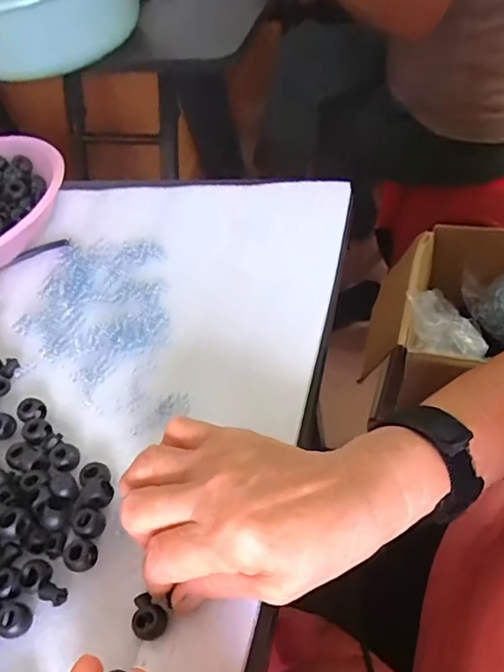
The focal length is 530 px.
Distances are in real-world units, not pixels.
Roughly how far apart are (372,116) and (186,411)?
89.4 cm

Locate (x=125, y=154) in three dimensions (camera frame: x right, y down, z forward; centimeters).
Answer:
(-19.8, -27.9, 93.0)

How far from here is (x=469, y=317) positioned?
2.187 ft

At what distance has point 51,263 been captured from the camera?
1.560 feet

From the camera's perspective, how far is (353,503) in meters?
0.242

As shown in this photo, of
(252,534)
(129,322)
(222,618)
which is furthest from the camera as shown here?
(129,322)

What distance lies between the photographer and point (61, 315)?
431 mm

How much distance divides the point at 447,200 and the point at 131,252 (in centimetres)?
70.8

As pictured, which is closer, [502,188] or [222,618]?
[222,618]

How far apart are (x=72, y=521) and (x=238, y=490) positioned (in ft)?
0.419

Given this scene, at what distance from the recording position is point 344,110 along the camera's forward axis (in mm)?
1099

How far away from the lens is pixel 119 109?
3.609 feet

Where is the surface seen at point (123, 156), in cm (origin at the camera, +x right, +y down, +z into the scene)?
(-20.2, -27.6, 93.2)

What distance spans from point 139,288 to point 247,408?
5.60 inches

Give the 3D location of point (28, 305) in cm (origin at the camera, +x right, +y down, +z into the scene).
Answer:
(-17.4, -1.9, 44.4)

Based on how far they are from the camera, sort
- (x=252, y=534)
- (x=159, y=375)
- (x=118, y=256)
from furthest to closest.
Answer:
(x=118, y=256) > (x=159, y=375) > (x=252, y=534)

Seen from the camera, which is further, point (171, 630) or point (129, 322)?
point (129, 322)

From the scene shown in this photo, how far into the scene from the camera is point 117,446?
341 millimetres

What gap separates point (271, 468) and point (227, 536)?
4.2 centimetres

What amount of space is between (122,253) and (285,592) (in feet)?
1.044

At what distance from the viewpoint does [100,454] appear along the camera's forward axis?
13.47 inches

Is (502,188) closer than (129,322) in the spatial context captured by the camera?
No

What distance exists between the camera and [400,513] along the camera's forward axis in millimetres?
249
